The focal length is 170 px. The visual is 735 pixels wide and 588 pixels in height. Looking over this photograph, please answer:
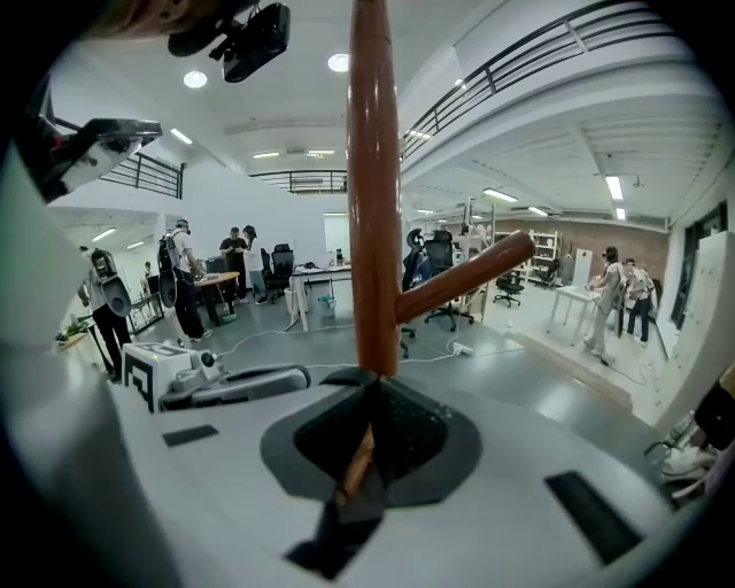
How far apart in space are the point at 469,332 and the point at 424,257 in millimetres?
1132

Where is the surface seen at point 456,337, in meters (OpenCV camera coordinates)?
(1.004, 0.533, 1.922)

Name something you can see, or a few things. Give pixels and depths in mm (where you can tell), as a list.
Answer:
- slanted peg (459, 283): 87 mm
- pole (373, 194): 101 mm
- black strap (343, 523)

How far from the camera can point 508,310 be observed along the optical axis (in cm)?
312.1

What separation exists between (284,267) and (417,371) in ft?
11.16

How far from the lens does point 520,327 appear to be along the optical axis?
2395 millimetres

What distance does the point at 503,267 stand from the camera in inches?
2.99

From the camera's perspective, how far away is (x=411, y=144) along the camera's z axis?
3.12 meters

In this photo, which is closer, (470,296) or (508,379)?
(508,379)

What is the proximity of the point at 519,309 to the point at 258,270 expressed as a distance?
5606mm

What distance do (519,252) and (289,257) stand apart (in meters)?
3.99

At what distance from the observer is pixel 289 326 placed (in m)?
2.24

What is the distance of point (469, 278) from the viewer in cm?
8.5

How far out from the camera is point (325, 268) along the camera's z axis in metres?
2.27

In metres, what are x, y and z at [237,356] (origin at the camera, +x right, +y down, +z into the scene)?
(-1.475, 0.700, 1.548)

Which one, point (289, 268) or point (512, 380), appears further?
point (289, 268)

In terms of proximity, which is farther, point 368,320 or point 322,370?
point 322,370

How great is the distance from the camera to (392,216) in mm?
102
